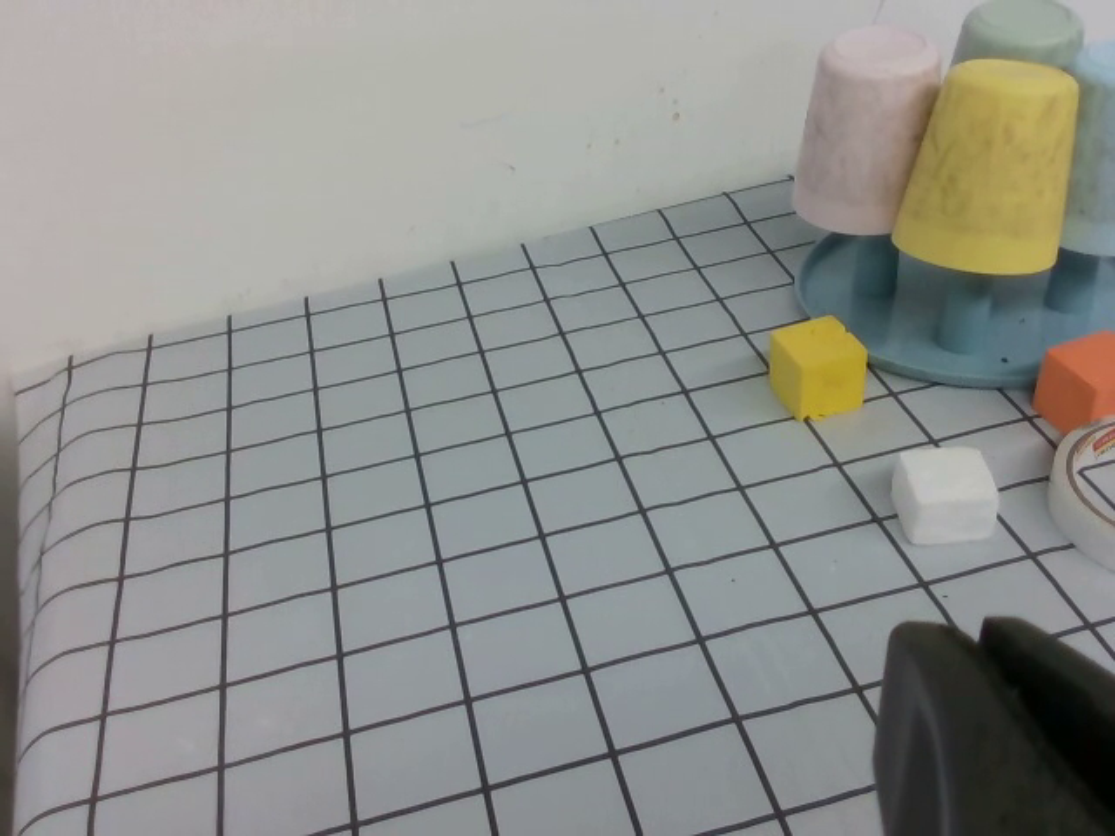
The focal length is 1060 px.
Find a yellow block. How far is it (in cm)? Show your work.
Position in the image: (819, 364)
Endpoints: (770, 379), (867, 357)
Span in the image = √((867 − 770)² + (379 − 357)²) = 99 px
Physical span ≈ 5.1 cm
Depth = focal length × physical span / span in the image = 1060 × 5.1 / 99 = 54.6 cm
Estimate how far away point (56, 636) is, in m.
0.48
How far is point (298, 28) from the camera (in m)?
0.60
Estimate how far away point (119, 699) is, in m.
0.44
